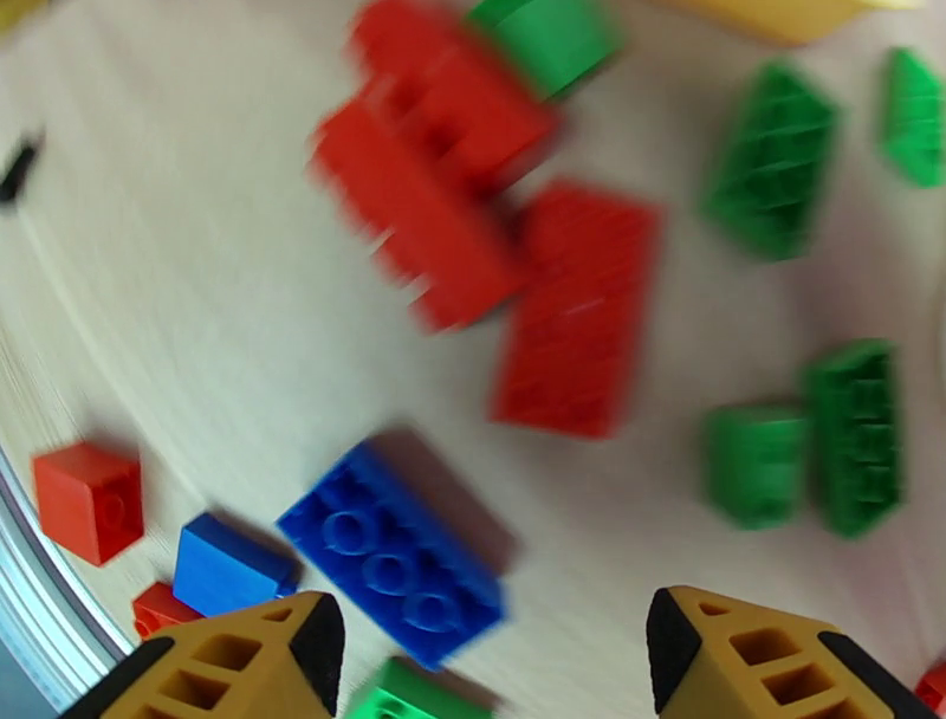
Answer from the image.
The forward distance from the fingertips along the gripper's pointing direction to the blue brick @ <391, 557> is 3 centimeters.
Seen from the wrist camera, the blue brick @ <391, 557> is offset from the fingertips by 3 centimeters to the left.
